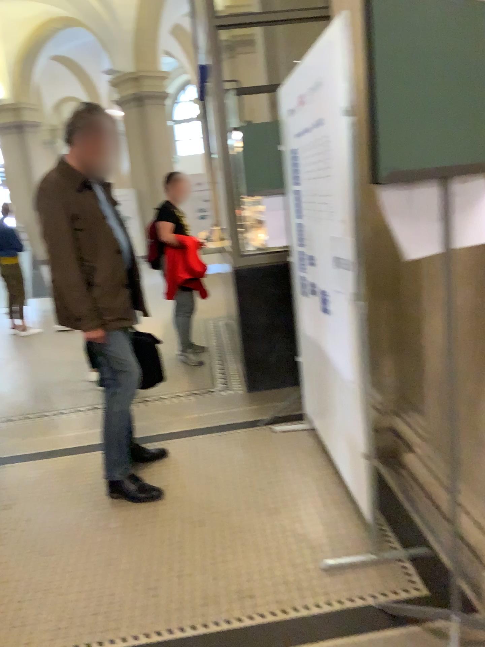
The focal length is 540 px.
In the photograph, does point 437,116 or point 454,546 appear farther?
point 454,546

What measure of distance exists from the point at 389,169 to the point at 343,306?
91cm

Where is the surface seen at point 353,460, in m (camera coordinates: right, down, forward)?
(0.48, 0.60, 2.33)

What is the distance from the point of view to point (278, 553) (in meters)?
2.18

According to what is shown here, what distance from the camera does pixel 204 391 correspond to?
4164 mm

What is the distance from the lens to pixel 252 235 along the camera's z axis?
3686 millimetres

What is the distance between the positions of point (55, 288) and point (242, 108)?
1610mm

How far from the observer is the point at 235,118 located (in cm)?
341

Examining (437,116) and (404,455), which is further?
(404,455)

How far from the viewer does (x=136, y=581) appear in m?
2.11

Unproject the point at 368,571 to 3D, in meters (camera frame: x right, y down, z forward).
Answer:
(0.47, 0.94, 2.02)

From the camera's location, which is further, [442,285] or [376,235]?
[376,235]

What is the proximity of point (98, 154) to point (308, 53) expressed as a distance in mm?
1080

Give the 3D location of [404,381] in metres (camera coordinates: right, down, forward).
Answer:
(0.81, 0.30, 2.69)

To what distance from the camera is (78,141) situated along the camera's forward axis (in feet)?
8.43

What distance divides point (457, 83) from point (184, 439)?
102 inches

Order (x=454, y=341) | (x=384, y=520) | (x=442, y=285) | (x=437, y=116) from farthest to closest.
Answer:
1. (x=384, y=520)
2. (x=454, y=341)
3. (x=442, y=285)
4. (x=437, y=116)

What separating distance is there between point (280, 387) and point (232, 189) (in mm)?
1453

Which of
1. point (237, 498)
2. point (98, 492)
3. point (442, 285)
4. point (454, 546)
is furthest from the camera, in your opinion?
point (98, 492)

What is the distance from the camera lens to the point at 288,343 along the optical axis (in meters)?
3.91

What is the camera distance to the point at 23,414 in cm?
407

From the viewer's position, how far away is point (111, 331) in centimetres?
271

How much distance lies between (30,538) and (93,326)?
102 cm
